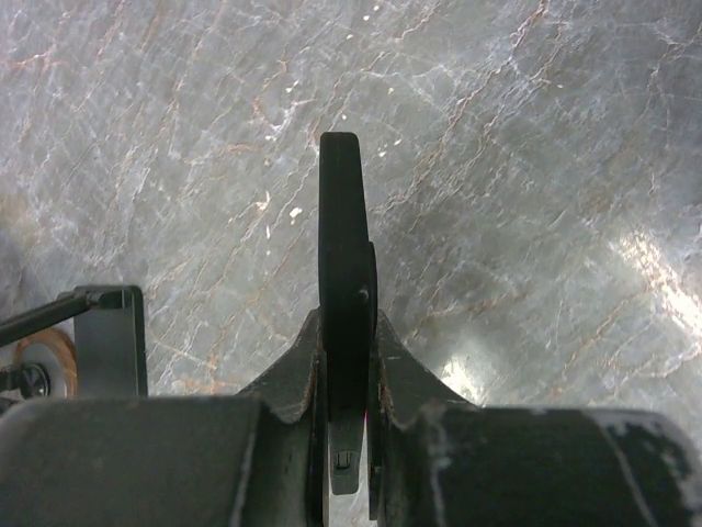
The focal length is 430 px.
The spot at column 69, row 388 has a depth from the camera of 34.6 centimetres.
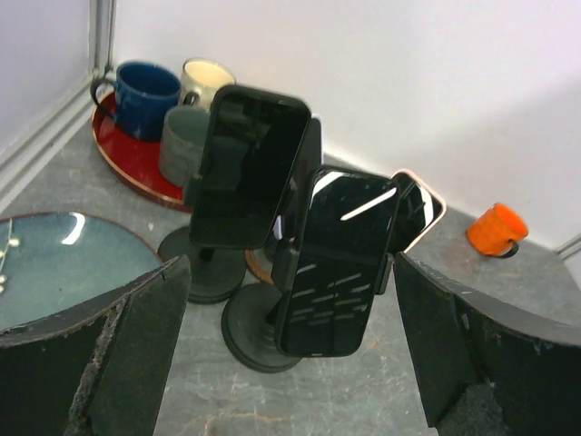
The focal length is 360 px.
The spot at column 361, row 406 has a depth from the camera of 42.2 centimetres.
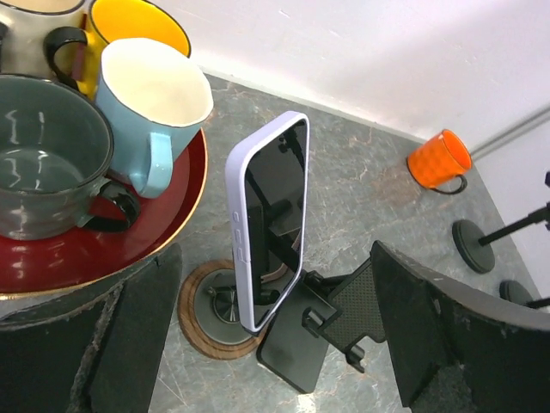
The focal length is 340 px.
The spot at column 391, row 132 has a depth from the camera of 72.6 centimetres.
